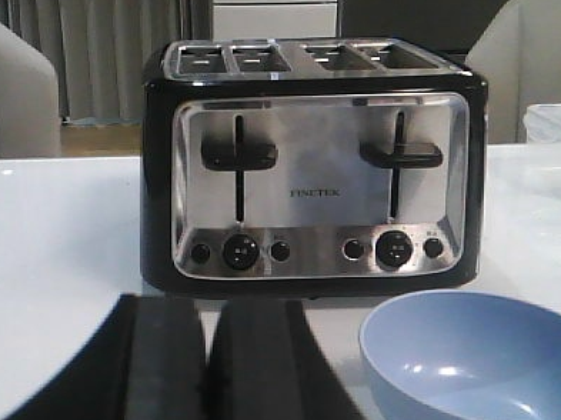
Estimate how far from the lens pixel [337, 232] is. Tell me briefly. Answer: It's roughly 532 mm from the lens.
In this picture, how far from the camera is pixel [46, 373]? Tell me briefly. Answer: It's about 451 mm away.
Of the two, pixel [49, 416] and pixel [530, 172], which is closest to the camera? Tell me briefly. Answer: Pixel [49, 416], it seems.
Of the two, pixel [13, 243] and pixel [177, 267], which one is farther back? Tell me briefly. Answer: Pixel [13, 243] is more distant.
How far back from the lens is pixel [266, 419]? Tell me briefly. Answer: Its depth is about 85 mm.
